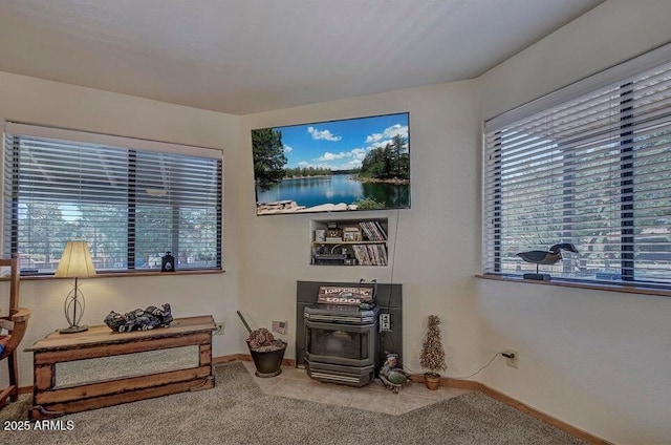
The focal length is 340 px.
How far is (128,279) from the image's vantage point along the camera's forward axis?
298 centimetres

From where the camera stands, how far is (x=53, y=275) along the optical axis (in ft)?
9.00

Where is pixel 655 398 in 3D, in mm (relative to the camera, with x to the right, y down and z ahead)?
(1567, 859, 1660)

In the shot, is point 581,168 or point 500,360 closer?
point 581,168

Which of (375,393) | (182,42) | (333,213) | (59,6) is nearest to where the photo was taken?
(59,6)

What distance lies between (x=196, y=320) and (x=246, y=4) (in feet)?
8.15

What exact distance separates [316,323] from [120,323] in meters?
1.49

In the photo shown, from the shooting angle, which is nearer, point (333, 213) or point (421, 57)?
point (421, 57)

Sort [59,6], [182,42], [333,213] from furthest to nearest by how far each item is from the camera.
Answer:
[333,213]
[182,42]
[59,6]

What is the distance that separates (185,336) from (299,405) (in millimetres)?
1039

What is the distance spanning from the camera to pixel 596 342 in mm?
1904

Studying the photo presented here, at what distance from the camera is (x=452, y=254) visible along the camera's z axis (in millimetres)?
2775

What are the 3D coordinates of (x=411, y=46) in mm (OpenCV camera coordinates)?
(508, -1174, 2270)

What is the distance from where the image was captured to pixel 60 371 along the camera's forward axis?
2.30 meters

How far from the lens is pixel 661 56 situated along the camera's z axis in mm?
1661

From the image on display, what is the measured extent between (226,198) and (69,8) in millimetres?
1883

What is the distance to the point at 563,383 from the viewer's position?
6.78ft

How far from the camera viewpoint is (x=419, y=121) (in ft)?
9.52

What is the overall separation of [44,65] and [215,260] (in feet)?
6.65

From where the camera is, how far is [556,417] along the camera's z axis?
210 centimetres

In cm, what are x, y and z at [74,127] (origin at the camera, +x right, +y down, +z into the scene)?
(-217, -79, 282)

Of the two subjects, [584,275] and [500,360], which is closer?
[584,275]

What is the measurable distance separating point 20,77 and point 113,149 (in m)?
0.78
